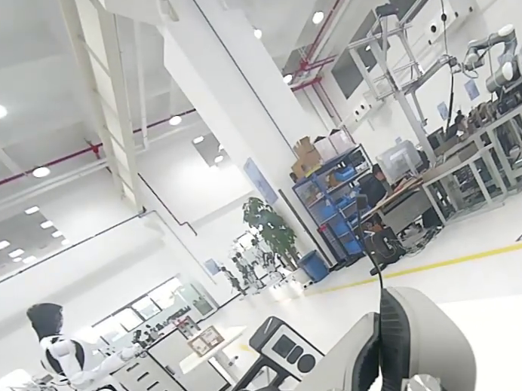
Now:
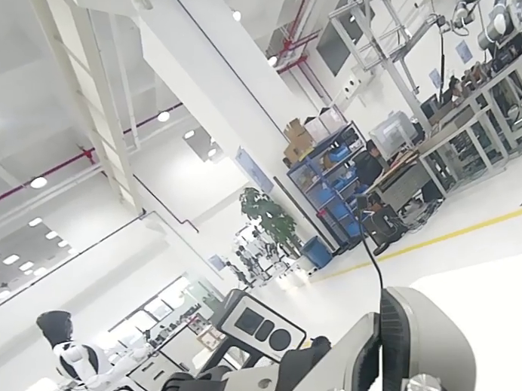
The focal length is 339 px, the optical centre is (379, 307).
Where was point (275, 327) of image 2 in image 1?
[304, 352]
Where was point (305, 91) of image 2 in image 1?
[316, 111]
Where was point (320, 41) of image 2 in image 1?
[335, 65]
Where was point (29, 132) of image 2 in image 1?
[38, 123]
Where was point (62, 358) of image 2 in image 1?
[49, 352]
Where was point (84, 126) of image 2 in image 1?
[95, 122]
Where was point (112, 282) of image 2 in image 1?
[103, 277]
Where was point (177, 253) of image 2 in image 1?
[172, 254]
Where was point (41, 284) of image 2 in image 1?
[29, 272]
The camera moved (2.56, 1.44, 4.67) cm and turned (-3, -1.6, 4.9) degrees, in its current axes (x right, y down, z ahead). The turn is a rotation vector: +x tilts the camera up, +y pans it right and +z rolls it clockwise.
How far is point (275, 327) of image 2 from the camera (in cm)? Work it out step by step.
In image 1: (304, 352)
Lens distortion: small
Without the rotation = (304, 352) rotated by (3, 1.6, -4.9) degrees = (318, 340)
Parallax in x = 318 - 275 = 43 px
Pixels from centre = 318 - 379 = -61 px
Depth = (focal length × move right - pixels from centre × move ahead) / parallax = (339 × 2.56 - (-61) × 4.67) / 43 = (867.84 - (-284.87)) / 43 = 1152.71 / 43 = 26.8 cm
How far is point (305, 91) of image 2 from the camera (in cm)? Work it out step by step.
In image 1: (316, 111)
Lens distortion: small
Without the rotation = (316, 111) rotated by (3, 1.6, -4.9) degrees = (306, 94)
Parallax in y = 94 - 91 = 3 px, too small to triangulate
Depth by eye ≈ 633.4 cm
